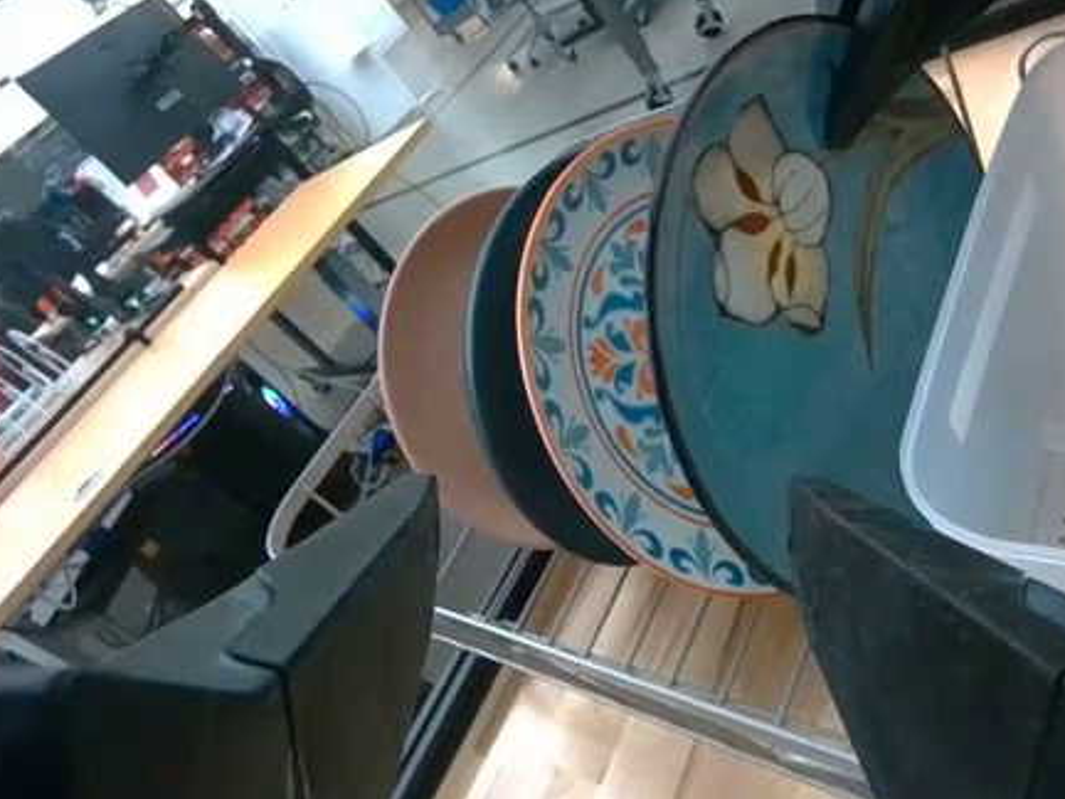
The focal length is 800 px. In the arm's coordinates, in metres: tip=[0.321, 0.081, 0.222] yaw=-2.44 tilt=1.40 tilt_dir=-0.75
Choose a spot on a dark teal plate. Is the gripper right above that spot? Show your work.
Dark teal plate: pixel (499, 385)
Where the gripper would land: below the image
Offset right in the image ≈ -0.076 m
Offset up in the image ≈ 0.175 m
Image right, in the arm's axes = (cos(yaw), sin(yaw)) = (cos(-2.44), sin(-2.44)) = (-0.764, -0.645)
Image up, in the arm's axes = (-sin(yaw), cos(yaw)) = (0.645, -0.764)
Move = offset right × image right + offset up × image up = -0.076 × (-0.764, -0.645) + 0.175 × (0.645, -0.764) = (0.171, -0.085) m
Target = tip + move = (0.321, 0.081) + (0.171, -0.085) = (0.492, -0.004) m
Length of the move = √(0.171² + (-0.085)²) = 0.191 m
Lined up (within 0.02 m)? 0.191 ≥ 0.02, so no
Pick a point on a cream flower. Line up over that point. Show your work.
Cream flower: pixel (807, 287)
Where the gripper would land: below the image
Offset right in the image ≈ 0.041 m
Offset up in the image ≈ 0.174 m
Image right, in the arm's axes = (cos(yaw), sin(yaw)) = (cos(-2.44), sin(-2.44)) = (-0.764, -0.645)
Image up, in the arm's axes = (-sin(yaw), cos(yaw)) = (0.645, -0.764)
Move = offset right × image right + offset up × image up = 0.041 × (-0.764, -0.645) + 0.174 × (0.645, -0.764) = (0.081, -0.159) m
Target = tip + move = (0.321, 0.081) + (0.081, -0.159) = (0.402, -0.078) m
Length of the move = √(0.081² + (-0.159)²) = 0.178 m
Lined up before moving (within 0.02 m)? 0.178 ≥ 0.02, so no
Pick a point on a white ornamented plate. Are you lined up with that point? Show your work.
White ornamented plate: pixel (597, 336)
Where the gripper would land: below the image
Offset right in the image ≈ -0.036 m
Offset up in the image ≈ 0.187 m
Image right, in the arm's axes = (cos(yaw), sin(yaw)) = (cos(-2.44), sin(-2.44)) = (-0.764, -0.645)
Image up, in the arm's axes = (-sin(yaw), cos(yaw)) = (0.645, -0.764)
Move = offset right × image right + offset up × image up = -0.036 × (-0.764, -0.645) + 0.187 × (0.645, -0.764) = (0.148, -0.120) m
Target = tip + move = (0.321, 0.081) + (0.148, -0.120) = (0.469, -0.039) m
Length of the move = √(0.148² + (-0.120)²) = 0.191 m
Lined up (within 0.02 m)? 0.191 ≥ 0.02, so no
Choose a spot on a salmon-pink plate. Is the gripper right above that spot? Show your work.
Salmon-pink plate: pixel (425, 361)
Where the gripper would land: below the image
Offset right in the image ≈ -0.123 m
Offset up in the image ≈ 0.240 m
Image right, in the arm's axes = (cos(yaw), sin(yaw)) = (cos(-2.44), sin(-2.44)) = (-0.764, -0.645)
Image up, in the arm's axes = (-sin(yaw), cos(yaw)) = (0.645, -0.764)
Move = offset right × image right + offset up × image up = -0.123 × (-0.764, -0.645) + 0.240 × (0.645, -0.764) = (0.249, -0.104) m
Target = tip + move = (0.321, 0.081) + (0.249, -0.104) = (0.570, -0.023) m
Length of the move = √(0.249² + (-0.104)²) = 0.270 m
Lined up (within 0.02 m)? 0.270 ≥ 0.02, so no
